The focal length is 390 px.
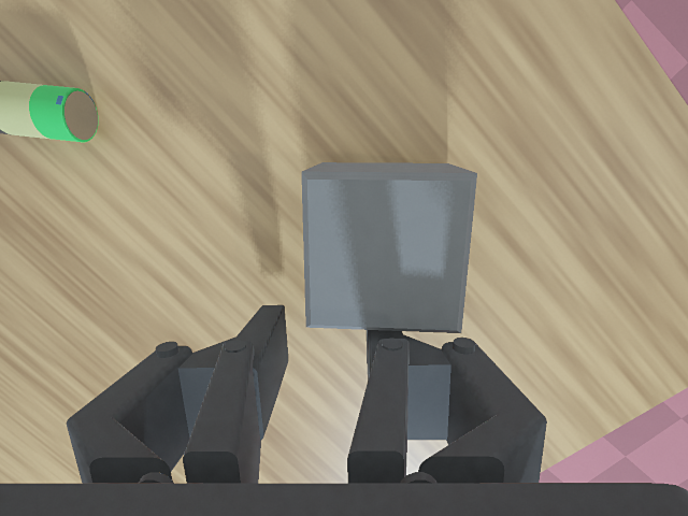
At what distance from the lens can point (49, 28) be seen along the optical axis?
11.0 cm

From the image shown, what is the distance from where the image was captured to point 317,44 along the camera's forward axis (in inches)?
4.17

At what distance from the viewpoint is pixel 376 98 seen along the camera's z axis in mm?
109

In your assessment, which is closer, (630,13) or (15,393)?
(630,13)

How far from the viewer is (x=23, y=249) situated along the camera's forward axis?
5.15 inches

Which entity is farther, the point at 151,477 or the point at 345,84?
the point at 345,84

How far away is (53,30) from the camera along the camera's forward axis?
11.0 cm

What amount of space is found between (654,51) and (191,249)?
140 mm

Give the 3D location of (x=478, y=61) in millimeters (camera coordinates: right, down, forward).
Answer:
(36, -52, 104)

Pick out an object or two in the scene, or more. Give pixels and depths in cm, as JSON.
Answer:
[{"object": "cube", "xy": [387, 245], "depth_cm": 8.3}]

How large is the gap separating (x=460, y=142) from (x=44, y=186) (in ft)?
0.42

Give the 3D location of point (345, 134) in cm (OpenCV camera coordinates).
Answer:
(0.0, -3.5, 11.2)

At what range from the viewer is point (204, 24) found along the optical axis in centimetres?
10.7

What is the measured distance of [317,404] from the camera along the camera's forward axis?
0.457 ft

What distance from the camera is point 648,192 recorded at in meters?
0.11

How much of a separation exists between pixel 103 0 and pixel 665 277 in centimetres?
17.9

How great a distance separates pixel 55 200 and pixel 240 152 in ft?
0.21

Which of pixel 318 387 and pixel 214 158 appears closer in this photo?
pixel 214 158
